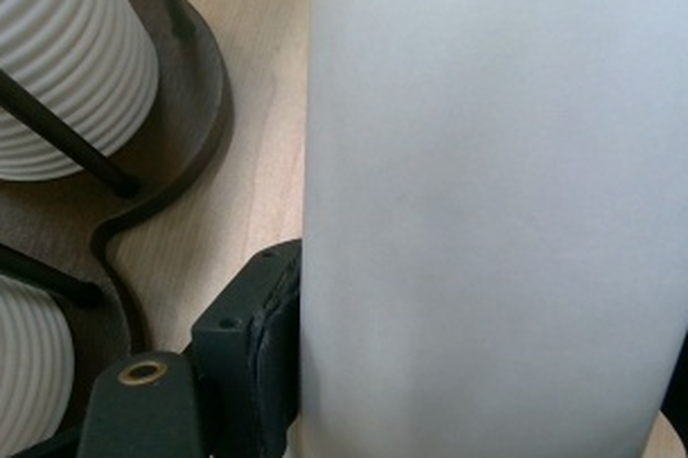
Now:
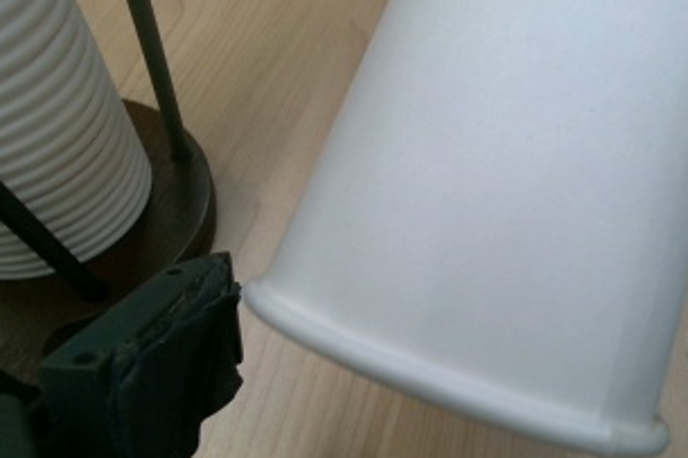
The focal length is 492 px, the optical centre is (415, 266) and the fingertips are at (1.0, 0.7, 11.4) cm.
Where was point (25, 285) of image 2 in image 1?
[56, 184]
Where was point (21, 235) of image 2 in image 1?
[44, 136]
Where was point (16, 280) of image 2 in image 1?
[45, 181]
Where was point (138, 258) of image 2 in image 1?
[162, 147]
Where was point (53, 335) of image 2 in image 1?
[95, 233]
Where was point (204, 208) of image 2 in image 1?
[218, 88]
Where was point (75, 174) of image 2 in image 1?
[81, 60]
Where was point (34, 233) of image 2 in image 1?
[57, 132]
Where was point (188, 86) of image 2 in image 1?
out of view
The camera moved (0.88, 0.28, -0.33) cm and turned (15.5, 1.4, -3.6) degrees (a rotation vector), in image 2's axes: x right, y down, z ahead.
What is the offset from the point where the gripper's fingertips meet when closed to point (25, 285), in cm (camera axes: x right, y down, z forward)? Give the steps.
Same point in image 1: (56, 184)
Lens distortion: small
Corrected for the turn = (56, 184) rotated by (-15.5, -1.4, 3.6) degrees = (44, 295)
Shift in x = 44 - 25 = 19 px
Pixels from centre = 44 - 415 = -371 px
Depth = (focal length · move right - pixels from centre · move ahead) / shift = (492 · 0.88 - (-371) · (-0.33)) / 19 = (432.96 - 122.43) / 19 = 310.53 / 19 = 16.3 cm
Right of the camera ≈ -13.1 cm
Down from the camera ≈ 0.6 cm
Offset = (right, down, depth) - fingertips = (-13.1, 0.6, 16.3) - (1.0, 0.7, 11.4) = (-14.1, -0.1, 4.9) cm
Between the fingers? no
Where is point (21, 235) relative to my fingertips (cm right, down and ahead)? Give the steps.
Same point in image 1: (44, 136)
Lens distortion: small
Corrected for the turn = (44, 136) rotated by (-15.5, -1.4, 3.6) degrees = (45, 248)
Shift in x = 45 - 21 = 24 px
Pixels from centre = 45 - 415 = -370 px
Depth = (focal length · move right - pixels from centre · move ahead) / shift = (492 · 0.88 - (-370) · (-0.33)) / 24 = (432.96 - 122.1) / 24 = 310.86 / 24 = 13.0 cm
Right of the camera = (x - centre x) · depth / focal length = (21 - 415) · 13.0 / 492 = -10.4 cm
Down from the camera = (y - centre y) · depth / focal length = (235 - 266) · 13.0 / 492 = -0.8 cm
Offset = (right, down, depth) - fingertips = (-10.4, -0.8, 13.0) - (1.0, 0.7, 11.4) = (-11.4, -1.5, 1.6) cm
Between the fingers? no
